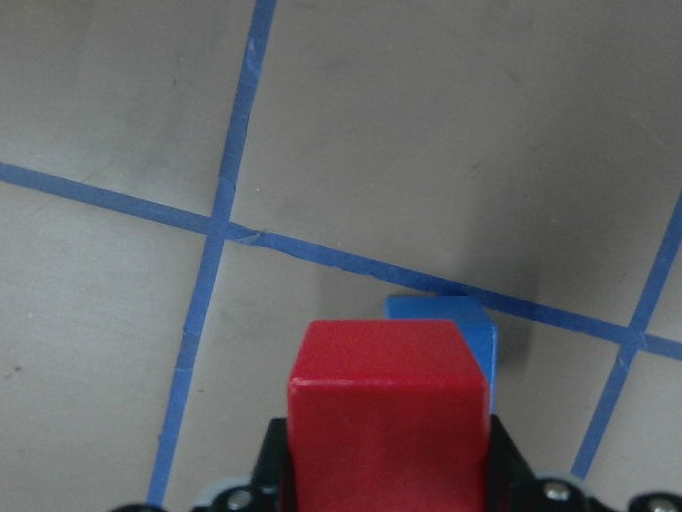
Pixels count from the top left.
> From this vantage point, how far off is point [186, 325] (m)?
Around 0.292 meters.
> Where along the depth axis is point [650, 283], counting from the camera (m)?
Around 0.281 meters.
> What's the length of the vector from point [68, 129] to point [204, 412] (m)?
Around 0.172 meters.
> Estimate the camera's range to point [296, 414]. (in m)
Around 0.131 meters.
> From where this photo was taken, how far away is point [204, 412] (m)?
Around 0.301 meters.
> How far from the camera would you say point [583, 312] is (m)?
Around 0.285 meters.
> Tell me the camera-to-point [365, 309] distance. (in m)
Around 0.288 meters.
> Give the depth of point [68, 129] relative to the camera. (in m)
Around 0.272 meters.
